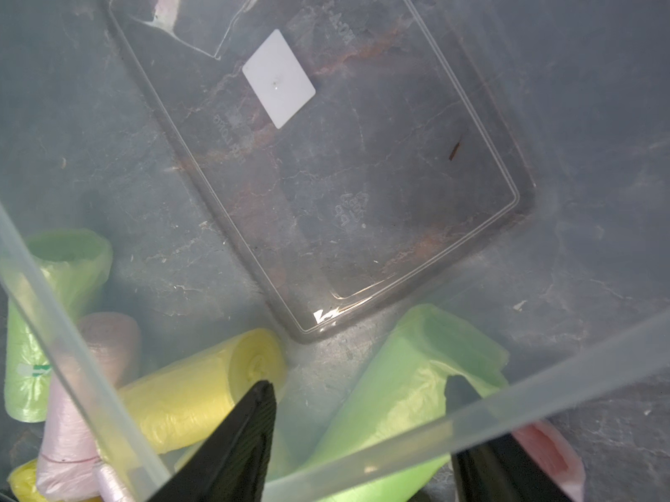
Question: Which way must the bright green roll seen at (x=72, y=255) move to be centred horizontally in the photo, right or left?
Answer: right

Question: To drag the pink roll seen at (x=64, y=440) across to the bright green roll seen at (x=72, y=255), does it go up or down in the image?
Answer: up

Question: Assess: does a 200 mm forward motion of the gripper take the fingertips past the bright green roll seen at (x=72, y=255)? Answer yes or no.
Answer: yes

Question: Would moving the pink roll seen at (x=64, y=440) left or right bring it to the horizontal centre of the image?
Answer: right

